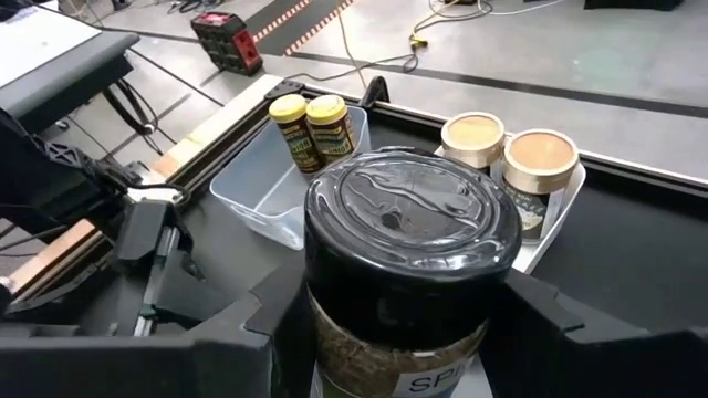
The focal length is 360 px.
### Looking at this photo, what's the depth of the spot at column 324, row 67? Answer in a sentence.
The camera sees the spot at column 324, row 67 at a depth of 2.623 m.

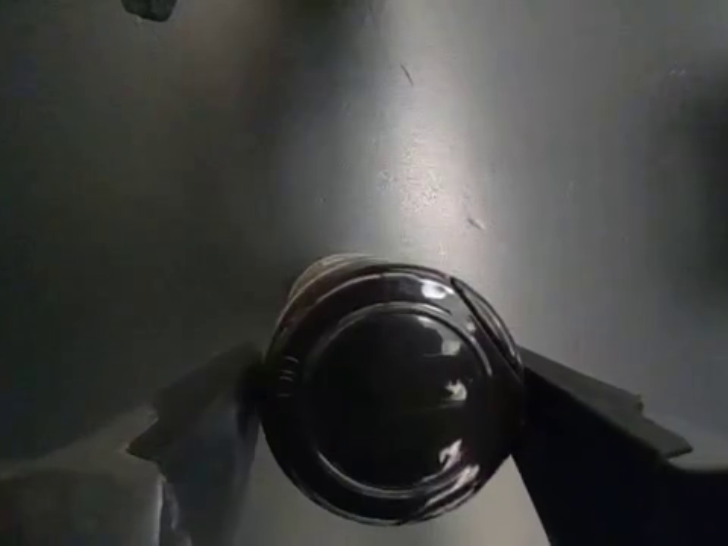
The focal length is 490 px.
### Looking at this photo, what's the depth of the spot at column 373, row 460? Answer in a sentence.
The camera sees the spot at column 373, row 460 at a depth of 0.078 m.

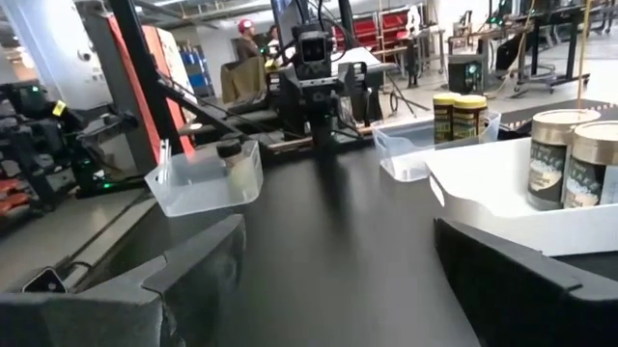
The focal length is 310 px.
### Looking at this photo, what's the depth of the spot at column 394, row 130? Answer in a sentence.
The camera sees the spot at column 394, row 130 at a depth of 0.658 m.

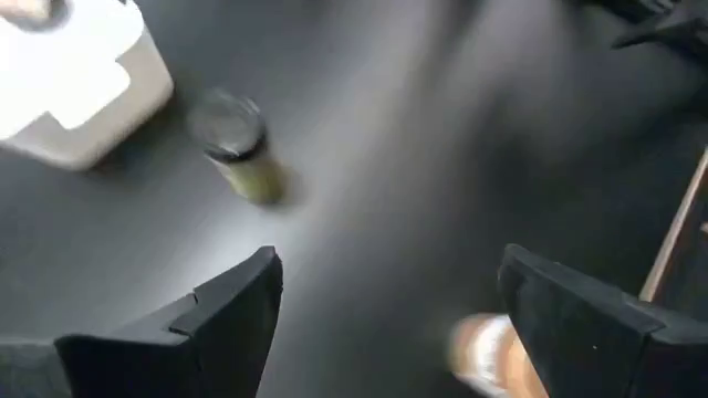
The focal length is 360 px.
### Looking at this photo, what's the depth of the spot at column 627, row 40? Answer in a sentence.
The camera sees the spot at column 627, row 40 at a depth of 0.291 m.

